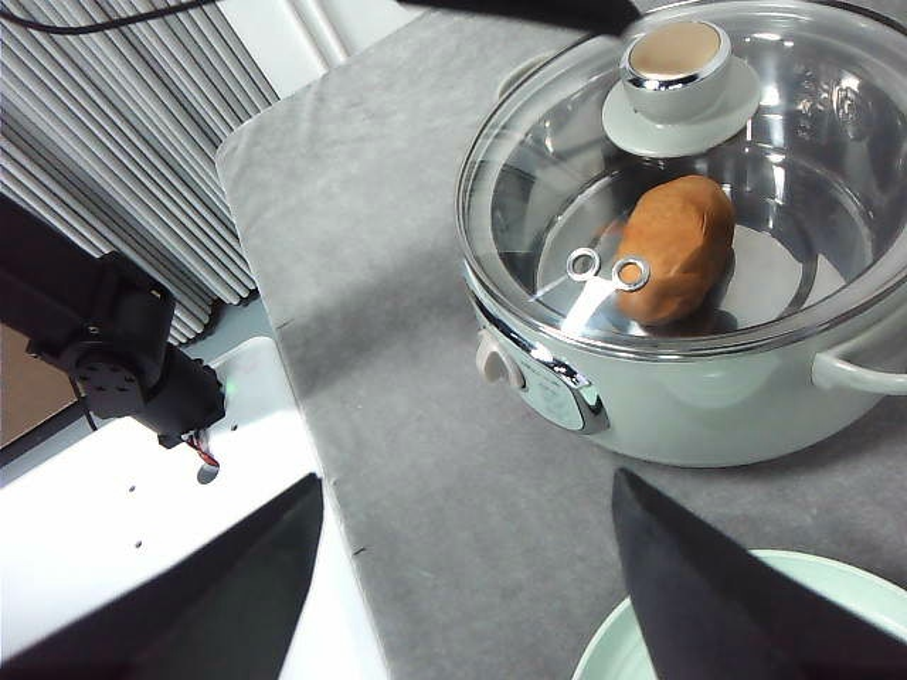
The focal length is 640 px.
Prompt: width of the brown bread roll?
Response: 59 millimeters

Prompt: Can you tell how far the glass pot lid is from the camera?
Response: 373 millimeters

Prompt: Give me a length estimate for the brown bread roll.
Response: 87 millimeters

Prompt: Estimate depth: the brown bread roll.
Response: 338 millimeters

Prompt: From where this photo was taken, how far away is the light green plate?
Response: 322 millimeters

